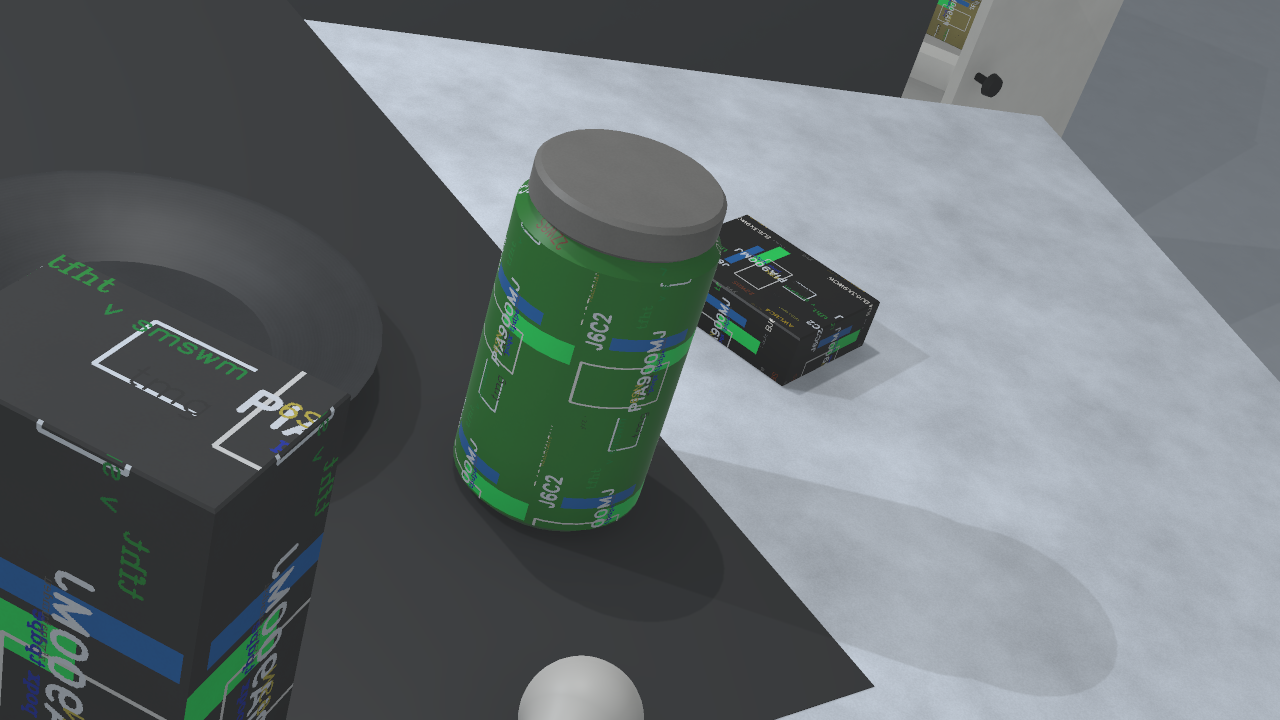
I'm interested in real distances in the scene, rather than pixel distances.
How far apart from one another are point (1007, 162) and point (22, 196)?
24.57 inches

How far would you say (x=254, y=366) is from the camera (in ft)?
1.440

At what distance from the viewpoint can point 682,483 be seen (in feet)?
2.272

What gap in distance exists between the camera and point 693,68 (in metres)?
1.291

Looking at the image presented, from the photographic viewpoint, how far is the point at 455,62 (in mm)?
969

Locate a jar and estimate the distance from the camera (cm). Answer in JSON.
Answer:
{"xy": [588, 328], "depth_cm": 58.4}

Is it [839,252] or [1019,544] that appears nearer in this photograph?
[1019,544]

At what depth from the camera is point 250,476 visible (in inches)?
15.86

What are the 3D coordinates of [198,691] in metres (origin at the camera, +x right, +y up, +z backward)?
(-0.117, -0.088, -0.431)

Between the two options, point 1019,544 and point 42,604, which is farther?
point 1019,544

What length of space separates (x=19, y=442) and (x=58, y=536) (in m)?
0.027

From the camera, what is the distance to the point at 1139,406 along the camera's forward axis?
2.782 feet

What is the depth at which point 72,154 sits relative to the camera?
0.777m

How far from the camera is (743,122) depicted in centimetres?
100.6

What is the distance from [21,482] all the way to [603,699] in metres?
0.198

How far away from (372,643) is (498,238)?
295 millimetres

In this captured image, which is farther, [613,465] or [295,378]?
[613,465]

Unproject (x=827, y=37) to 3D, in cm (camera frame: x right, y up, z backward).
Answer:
(15.0, 25.9, -130.4)
